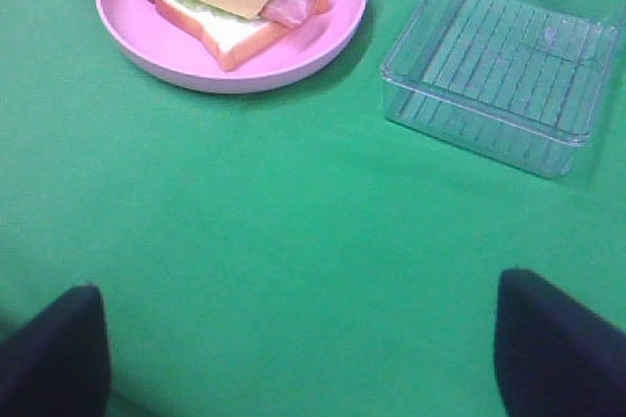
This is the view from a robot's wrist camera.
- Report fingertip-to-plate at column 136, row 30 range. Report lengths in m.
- I'd put it at 0.426 metres.
